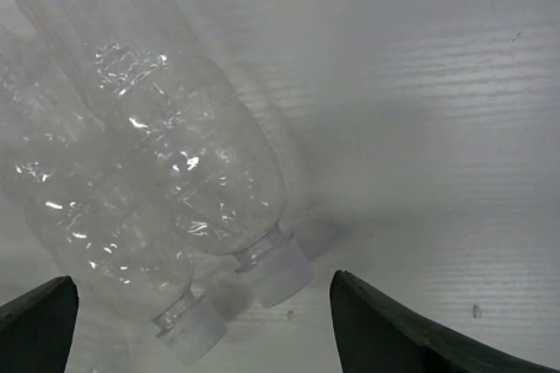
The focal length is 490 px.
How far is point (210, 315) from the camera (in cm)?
25.0
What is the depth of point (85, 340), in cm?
31.7
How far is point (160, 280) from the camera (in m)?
0.256
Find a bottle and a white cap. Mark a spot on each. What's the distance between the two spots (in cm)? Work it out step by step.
Bottle: pixel (11, 135), depth: about 26.2 cm
White cap: pixel (199, 328), depth: about 24.4 cm
Offset across the image: about 14.3 cm
Depth offset = 26.2 - 24.4 = 1.8 cm
Distance = sqrt(offset across the image^2 + depth offset^2) = sqrt(14.3^2 + 1.8^2) = 14.4 cm
